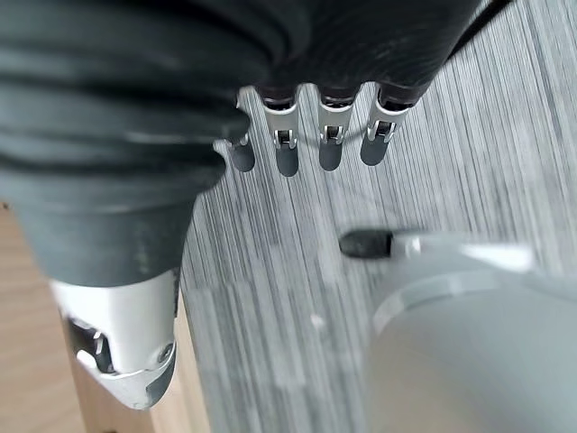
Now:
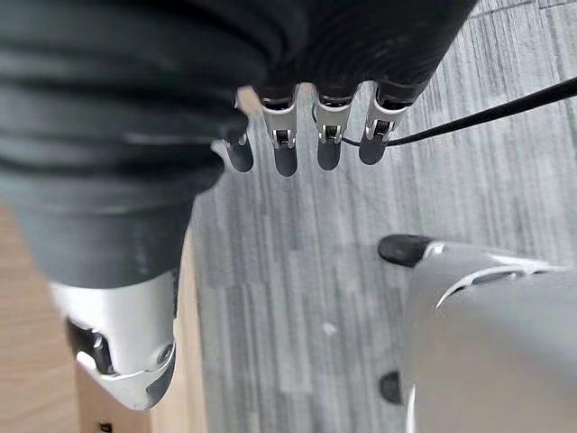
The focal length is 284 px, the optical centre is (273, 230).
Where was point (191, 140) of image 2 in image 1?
on the gripper
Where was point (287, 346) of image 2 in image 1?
[277, 342]
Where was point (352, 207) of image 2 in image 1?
[328, 197]
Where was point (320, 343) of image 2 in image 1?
[309, 336]
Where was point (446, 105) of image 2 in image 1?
hidden
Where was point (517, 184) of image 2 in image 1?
[493, 158]
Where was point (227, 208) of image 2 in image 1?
[205, 209]
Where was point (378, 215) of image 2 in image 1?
[355, 203]
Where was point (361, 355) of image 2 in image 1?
[350, 344]
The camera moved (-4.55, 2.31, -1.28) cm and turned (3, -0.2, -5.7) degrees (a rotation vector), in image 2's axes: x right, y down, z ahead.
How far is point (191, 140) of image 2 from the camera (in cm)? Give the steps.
In image 1: it moves with the camera, so can't triangulate
Estimated depth ≈ 5.1 cm
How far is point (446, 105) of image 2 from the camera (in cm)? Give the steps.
In image 1: hidden, so can't triangulate
Estimated depth ≈ 55.5 cm
